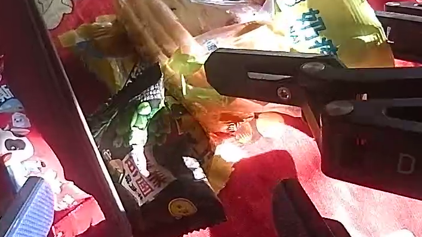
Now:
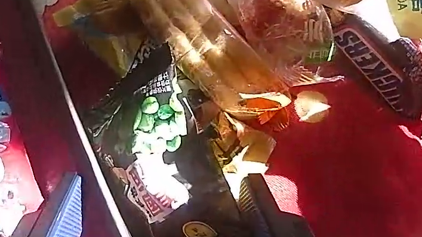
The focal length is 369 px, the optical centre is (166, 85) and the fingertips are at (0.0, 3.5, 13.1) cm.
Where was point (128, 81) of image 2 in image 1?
[123, 93]
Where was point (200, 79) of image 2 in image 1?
[182, 96]
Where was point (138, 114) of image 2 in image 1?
[134, 115]
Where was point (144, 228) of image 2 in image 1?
[134, 209]
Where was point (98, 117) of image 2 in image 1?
[95, 123]
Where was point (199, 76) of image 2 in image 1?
[181, 94]
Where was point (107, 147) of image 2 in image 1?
[105, 144]
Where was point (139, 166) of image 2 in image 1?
[134, 155]
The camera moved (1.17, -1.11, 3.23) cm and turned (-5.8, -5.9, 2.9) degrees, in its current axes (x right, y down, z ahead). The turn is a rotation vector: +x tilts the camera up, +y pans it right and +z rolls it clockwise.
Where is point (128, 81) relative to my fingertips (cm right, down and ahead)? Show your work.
Match in image 1: (123, 93)
Lens distortion: small
Without the rotation = (123, 93) rotated by (5.8, 5.9, -2.9) degrees = (161, 57)
Shift in x = 161 − 128 = 33 px
Pixels from centre = 161 − 166 = -5 px
Depth = (focal length × move right − pixels from centre × move ahead) ÷ shift = (369 × 1.17 − (-5) × 3.23) ÷ 33 = (431.73 − (-16.15)) ÷ 33 = 447.88 ÷ 33 = 13.6 cm
Right of the camera = (x − centre x) × depth ÷ focal length = (128 − 166) × 13.6 ÷ 369 = -1.4 cm
Down from the camera = (y − centre y) × depth ÷ focal length = (81 − 85) × 13.6 ÷ 369 = -0.1 cm
From the fingertips = (right, down, depth) − fingertips = (-1.4, -0.1, 13.6) − (0.0, 3.5, 13.1) = (-1.4, -3.6, 0.5) cm
Would closing now pinch that exact spot? no
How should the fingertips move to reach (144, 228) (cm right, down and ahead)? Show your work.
Match in image 1: (134, 209)
Lens distortion: small
Without the rotation = (134, 209) rotated by (5.8, 5.9, -2.9) degrees = (178, 169)
Shift in y = 169 − 228 = -59 px
Pixels from centre = 169 − 85 = 84 px
Depth = (focal length × move down − pixels from centre × move ahead) ÷ shift = (369 × (-1.11) − 84 × 3.23) ÷ (-59) = (-409.59 − 271.32) ÷ (-59) = -680.91 ÷ (-59) = 11.5 cm
Right of the camera ≈ -0.7 cm
Down from the camera ≈ 4.7 cm
From the fingertips = (right, down, depth) − fingertips = (-0.7, 4.7, 11.5) − (0.0, 3.5, 13.1) = (-0.7, 1.2, -1.6) cm
Would closing now pinch that exact spot? yes
